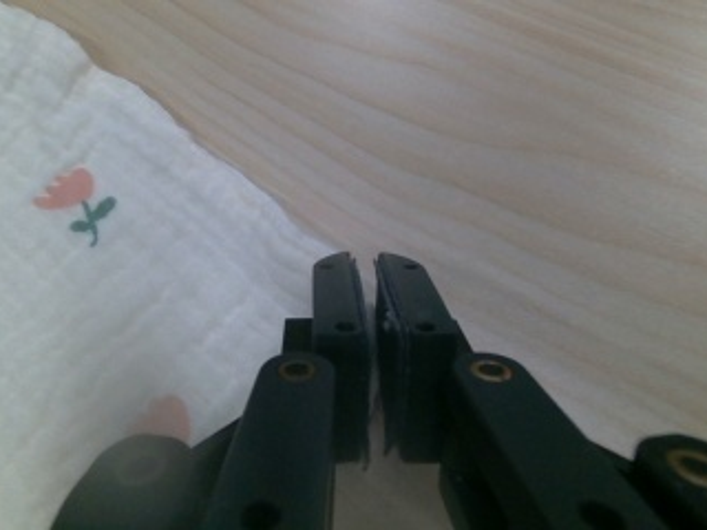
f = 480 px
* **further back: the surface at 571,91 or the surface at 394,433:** the surface at 571,91
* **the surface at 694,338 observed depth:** 0.11 meters
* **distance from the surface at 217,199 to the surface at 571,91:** 0.10 meters
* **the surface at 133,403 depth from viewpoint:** 0.11 meters
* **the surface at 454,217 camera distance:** 0.12 meters
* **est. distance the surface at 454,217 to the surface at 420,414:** 0.06 meters
